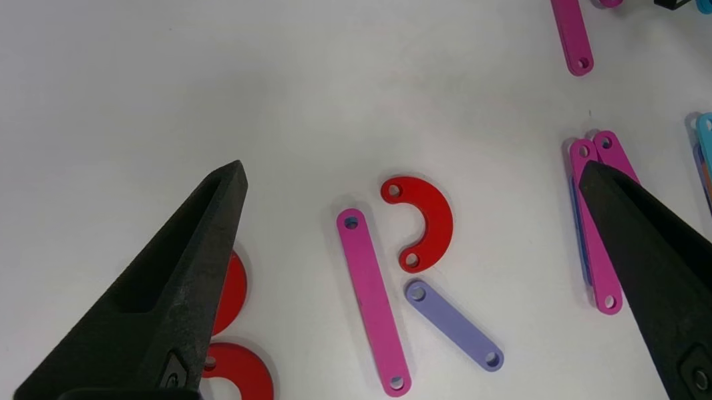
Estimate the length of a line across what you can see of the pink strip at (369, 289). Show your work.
True size ≈ 13.3 cm
Edges: (347, 209), (399, 395)
Size in pixels = √((399 - 347)² + (395 - 209)²) = 193 px
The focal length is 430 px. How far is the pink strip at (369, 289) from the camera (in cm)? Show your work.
Depth = focal length · true size / size in pixels = 430 · 13.3 / 193 = 29.6 cm
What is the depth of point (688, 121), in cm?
34.4
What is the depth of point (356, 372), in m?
0.297
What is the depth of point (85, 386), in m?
0.062
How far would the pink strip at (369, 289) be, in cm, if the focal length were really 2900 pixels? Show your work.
Depth = focal length · true size / size in pixels = 2900 · 13.3 / 193 = 199.8 cm
